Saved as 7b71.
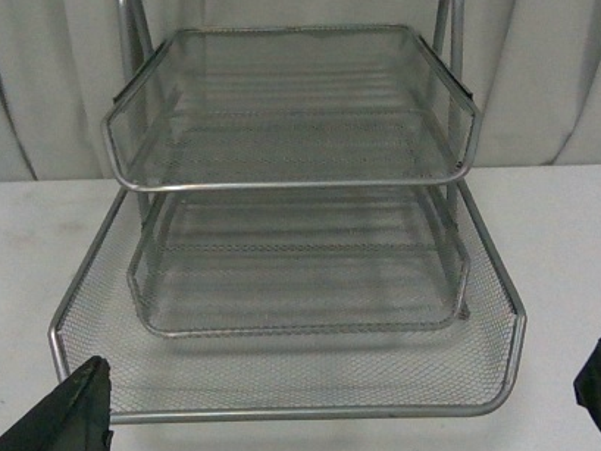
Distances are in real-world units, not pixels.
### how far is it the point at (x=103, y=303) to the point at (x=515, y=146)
55.6 centimetres.

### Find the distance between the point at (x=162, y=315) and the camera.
51.3 centimetres.

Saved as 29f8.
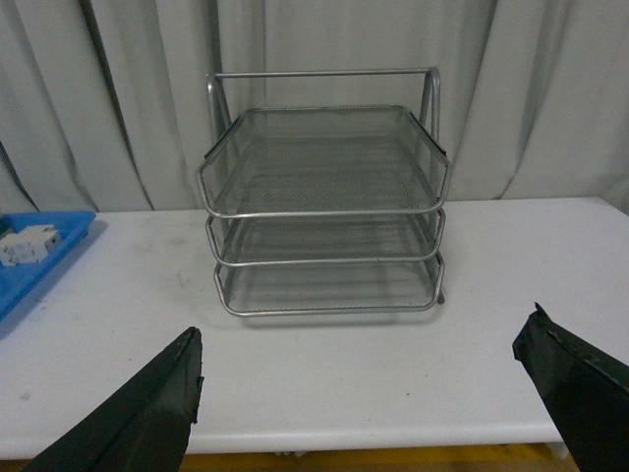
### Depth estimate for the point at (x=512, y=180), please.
72.0 centimetres.

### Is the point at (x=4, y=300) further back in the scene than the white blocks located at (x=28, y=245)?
No.

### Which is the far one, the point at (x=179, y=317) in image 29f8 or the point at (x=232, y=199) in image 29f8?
The point at (x=179, y=317) in image 29f8.

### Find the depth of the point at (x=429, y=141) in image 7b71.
51.3 centimetres.

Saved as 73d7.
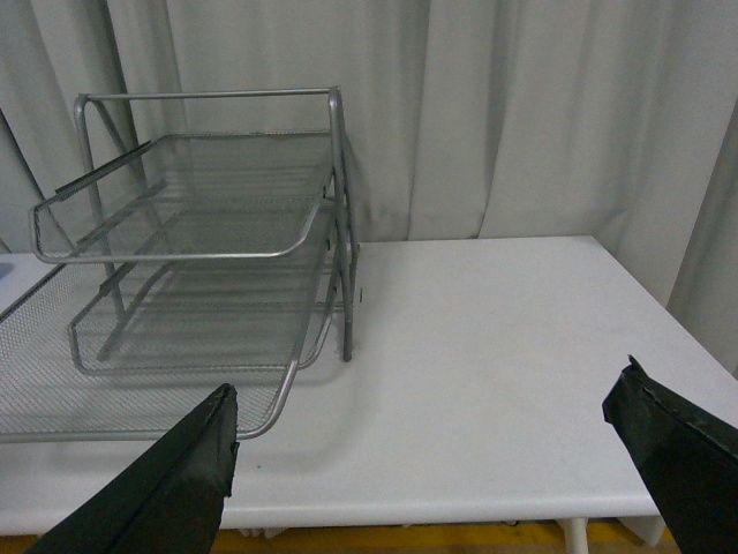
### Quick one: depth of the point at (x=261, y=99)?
61.6 centimetres.

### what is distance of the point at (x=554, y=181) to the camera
69.0 centimetres.

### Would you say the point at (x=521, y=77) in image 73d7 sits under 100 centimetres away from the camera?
Yes.

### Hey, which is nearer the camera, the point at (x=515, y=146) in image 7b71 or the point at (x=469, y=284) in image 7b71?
The point at (x=469, y=284) in image 7b71.

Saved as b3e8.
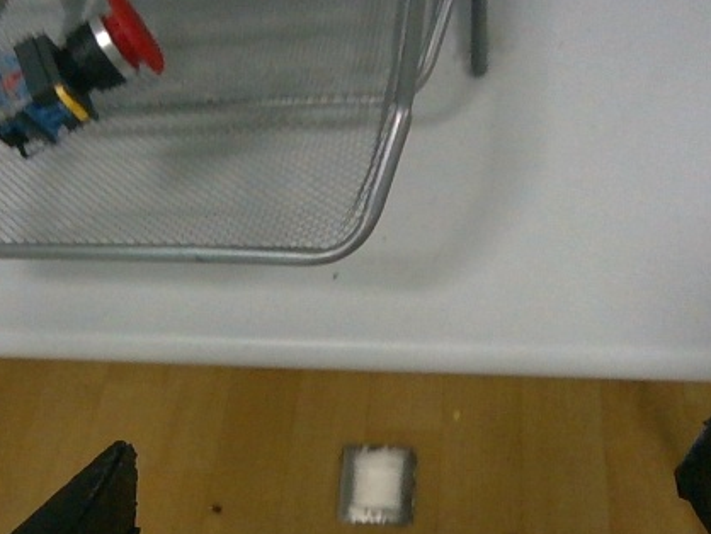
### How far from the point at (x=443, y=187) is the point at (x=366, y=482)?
75.4 centimetres.

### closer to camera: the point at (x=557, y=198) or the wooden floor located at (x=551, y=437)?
The point at (x=557, y=198).

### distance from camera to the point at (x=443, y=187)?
35.8 centimetres.

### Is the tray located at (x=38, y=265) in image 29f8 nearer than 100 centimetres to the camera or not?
Yes.

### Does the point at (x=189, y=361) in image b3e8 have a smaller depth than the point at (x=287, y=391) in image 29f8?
Yes.

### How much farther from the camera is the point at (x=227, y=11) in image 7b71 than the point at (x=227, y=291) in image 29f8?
11.7 centimetres.

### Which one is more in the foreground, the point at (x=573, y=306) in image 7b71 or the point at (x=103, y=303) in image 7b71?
The point at (x=103, y=303) in image 7b71.

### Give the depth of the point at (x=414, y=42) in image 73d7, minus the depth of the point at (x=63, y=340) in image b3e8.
23.3 centimetres.

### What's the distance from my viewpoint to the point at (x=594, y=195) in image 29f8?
73.7 centimetres.

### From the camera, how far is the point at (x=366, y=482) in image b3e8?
101.6 centimetres.

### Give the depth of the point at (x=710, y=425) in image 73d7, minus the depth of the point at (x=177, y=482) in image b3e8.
-98.5 centimetres.

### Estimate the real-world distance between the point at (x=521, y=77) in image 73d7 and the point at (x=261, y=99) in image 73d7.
34.7 centimetres.

